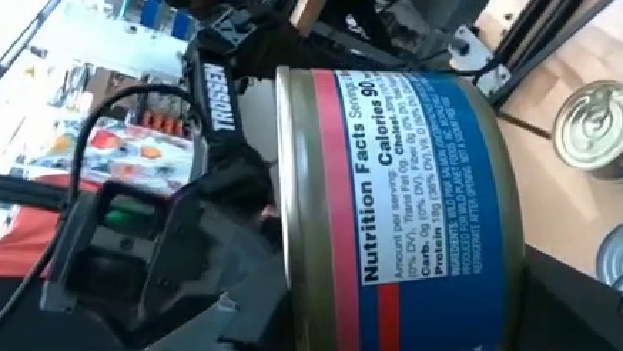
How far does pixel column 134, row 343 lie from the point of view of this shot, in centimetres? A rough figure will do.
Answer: 21 cm
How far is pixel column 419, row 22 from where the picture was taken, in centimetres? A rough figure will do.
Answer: 231 cm
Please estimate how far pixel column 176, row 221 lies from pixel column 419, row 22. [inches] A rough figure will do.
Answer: 92 in
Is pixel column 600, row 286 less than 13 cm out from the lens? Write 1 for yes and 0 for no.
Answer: 1
